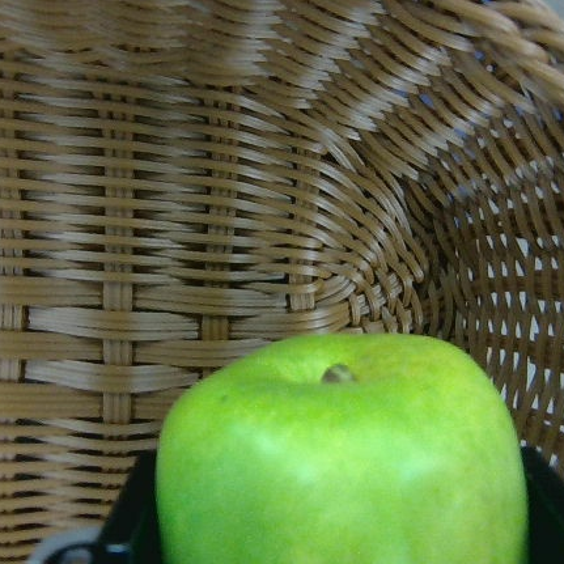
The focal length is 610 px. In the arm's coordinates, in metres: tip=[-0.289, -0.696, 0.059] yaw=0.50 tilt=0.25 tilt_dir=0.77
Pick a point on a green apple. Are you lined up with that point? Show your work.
Green apple: at (329, 449)
Spot straight below the gripper: (289, 411)
Gap right in the picture ≈ -0.015 m, after correcting for the viewing angle (in raw pixels, the point is right of the landing spot)
Gap up in the picture ≈ 0.023 m, after correcting for the viewing angle (in raw pixels, the point is below the landing spot)
Picture right, in the arm's axes = (cos(yaw), sin(yaw)) = (cos(0.50), sin(0.50)) = (0.878, 0.479)
Picture up, in the arm's axes = (-sin(yaw), cos(yaw)) = (-0.479, 0.878)
Move = gap right · picture right + gap up · picture up = -0.015 · (0.878, 0.479) + 0.023 · (-0.479, 0.878) = (-0.024, 0.013) m
Target = tip + move = (-0.289, -0.696) + (-0.024, 0.013) = (-0.313, -0.683) m
Distance to move = √((-0.024)² + 0.013²) = 0.027 m
Lined up (within 0.02 m)? 0.027 ≥ 0.02, so no
